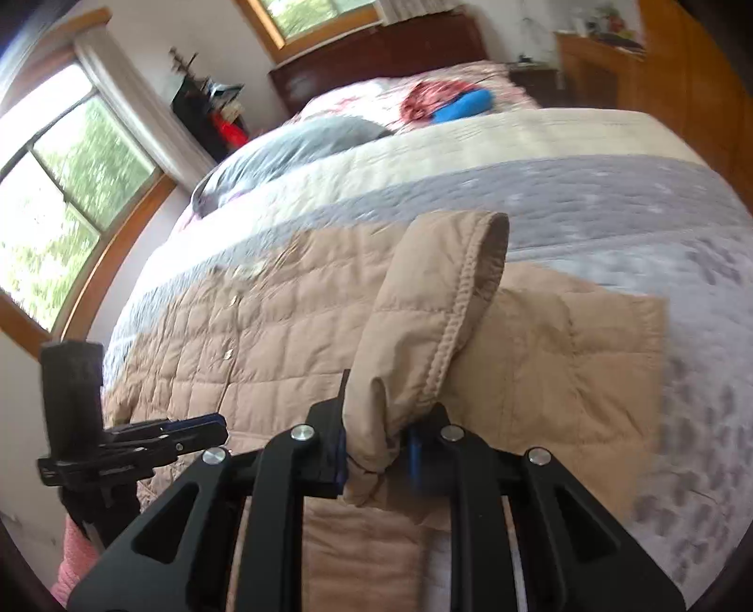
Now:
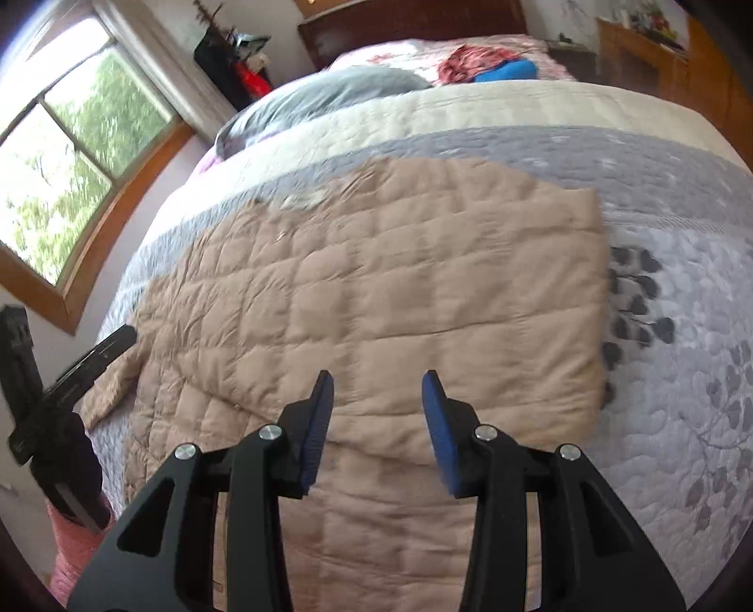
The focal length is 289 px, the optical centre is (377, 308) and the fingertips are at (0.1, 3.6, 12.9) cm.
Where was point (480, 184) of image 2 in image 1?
[376, 249]
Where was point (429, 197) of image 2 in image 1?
[335, 265]
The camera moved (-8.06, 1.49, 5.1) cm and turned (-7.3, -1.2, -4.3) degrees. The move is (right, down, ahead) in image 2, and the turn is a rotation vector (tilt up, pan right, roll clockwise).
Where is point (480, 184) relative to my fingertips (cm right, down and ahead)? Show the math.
In image 1: (376, 249)
Lens distortion: too large to triangulate
Depth by eye ≈ 24.8 cm
Right of the camera ≈ 10.0 cm
Down from the camera ≈ -12.0 cm
From the fingertips = (right, down, depth) − fingertips = (10.0, -12.0, 24.8) − (0.1, 3.6, 12.9) = (9.9, -15.6, 11.9) cm
Between the fingers? no
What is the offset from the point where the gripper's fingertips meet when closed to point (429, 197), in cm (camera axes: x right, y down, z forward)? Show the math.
In image 1: (335, 265)
Lens distortion: small
Corrected for the turn = (335, 265) rotated by (7.3, 1.2, 4.3) degrees = (345, 224)
Parallax in x = 345 − 429 = -84 px
Pixels from centre = 345 − 377 = -32 px
Depth = (focal length × move right − pixels from centre × move ahead) / parallax = (289 × (-8.06) − (-32) × 5.1) / (-84) = (-2329.34 − (-163.2)) / (-84) = -2166.14 / (-84) = 25.8 cm
Right of the camera ≈ 4.9 cm
Down from the camera ≈ -10.6 cm
From the fingertips = (right, down, depth) − fingertips = (4.9, -10.6, 25.8) − (0.1, 3.6, 12.9) = (4.8, -14.2, 12.9) cm
Between the fingers? no
